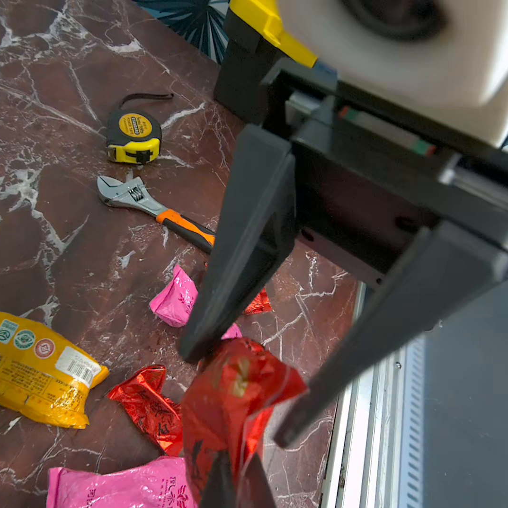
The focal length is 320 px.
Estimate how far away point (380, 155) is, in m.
0.098
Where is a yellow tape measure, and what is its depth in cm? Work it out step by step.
Pixel: (133, 129)
Edges: (109, 119), (161, 132)
Size in pixels = √((161 - 109)² + (132 - 119)²) = 54 px
Real size ≈ 6.7 cm
Depth = focal length × real size / size in pixels = 320 × 6.7 / 54 = 39.7 cm
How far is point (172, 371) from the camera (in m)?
0.335
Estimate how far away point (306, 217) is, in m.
0.143
